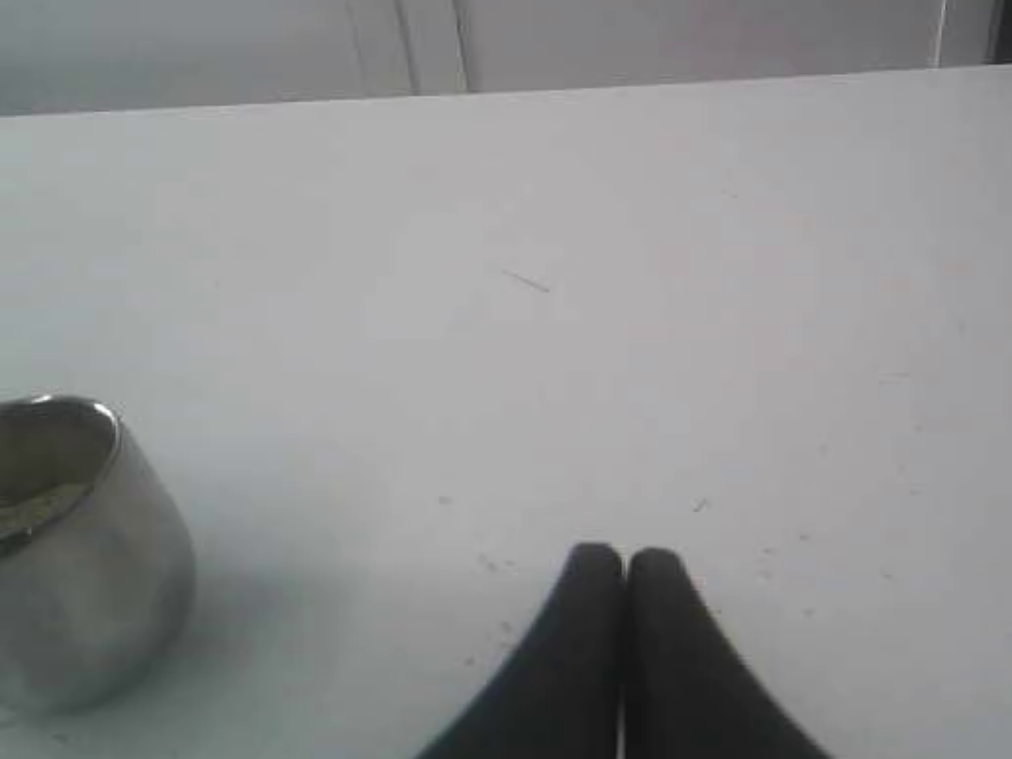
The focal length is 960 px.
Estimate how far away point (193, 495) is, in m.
0.385
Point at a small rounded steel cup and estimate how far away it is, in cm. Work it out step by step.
Location: (79, 561)
Edge pixels: (97, 403), (97, 703)
Apparent size = 703 - 403 = 300 px
Physical size: about 9.5 cm
Depth = focal length * physical size / apparent size = 960 * 9.5 / 300 = 30.4 cm
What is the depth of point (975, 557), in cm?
33.0
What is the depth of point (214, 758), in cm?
28.9
